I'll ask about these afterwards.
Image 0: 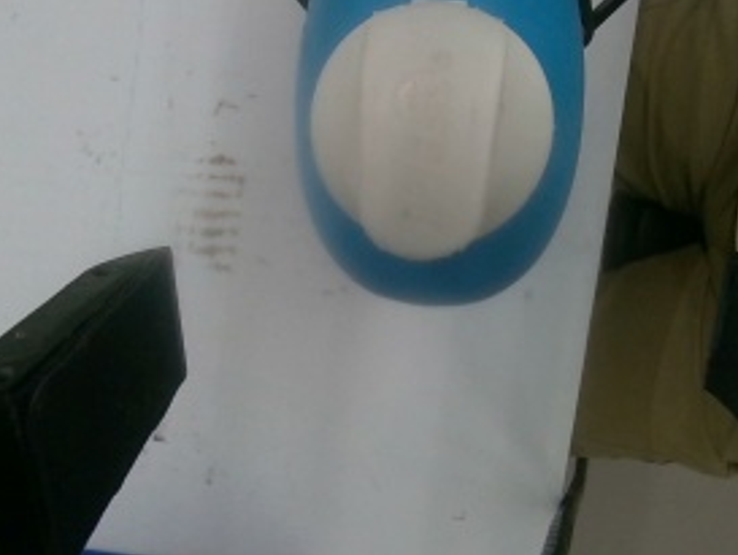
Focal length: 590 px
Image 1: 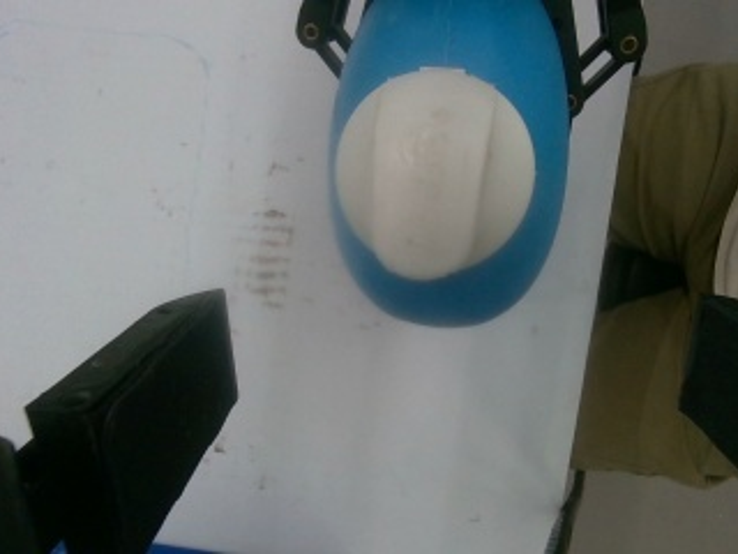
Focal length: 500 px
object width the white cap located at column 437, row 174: 31 mm.
